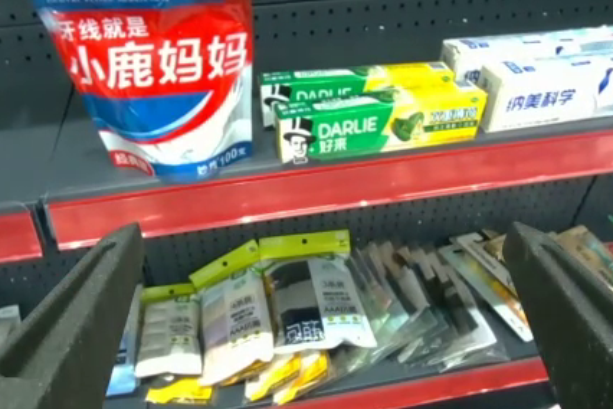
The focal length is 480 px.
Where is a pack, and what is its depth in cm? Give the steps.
Position in the image: (153, 49)
Opposite edges: (76, 90), (249, 90)
Apparent size = 249 - 76 = 173 px
Real size ≈ 13.1 cm
Distance = focal length * real size / apparent size = 480 * 13.1 / 173 = 36.3 cm
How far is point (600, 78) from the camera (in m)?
0.44
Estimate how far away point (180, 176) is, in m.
0.39
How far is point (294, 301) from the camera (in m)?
0.71
